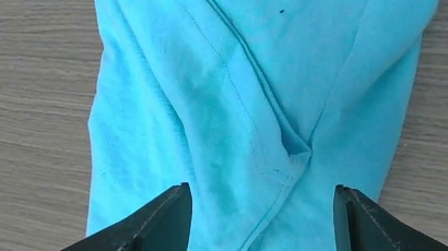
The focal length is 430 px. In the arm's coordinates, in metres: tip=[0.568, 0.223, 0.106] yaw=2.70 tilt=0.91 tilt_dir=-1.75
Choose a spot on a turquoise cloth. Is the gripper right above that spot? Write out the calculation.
Turquoise cloth: at (260, 26)
Going straight down, the gripper lands at: (298, 182)
Offset right in the picture ≈ -0.019 m
Offset up in the picture ≈ 0.073 m
Picture right, in the arm's axes = (cos(yaw), sin(yaw)) = (cos(2.70), sin(2.70)) = (-0.904, 0.427)
Picture up, in the arm's axes = (-sin(yaw), cos(yaw)) = (-0.427, -0.904)
Move = offset right * picture right + offset up * picture up = -0.019 * (-0.904, 0.427) + 0.073 * (-0.427, -0.904) = (-0.014, -0.074) m
Target = tip + move = (0.568, 0.223) + (-0.014, -0.074) = (0.554, 0.149) m
Length of the move = sqrt((-0.014)^2 + (-0.074)^2) = 0.075 m
Lined up (within 0.02 m)? 0.075 >= 0.02, so no
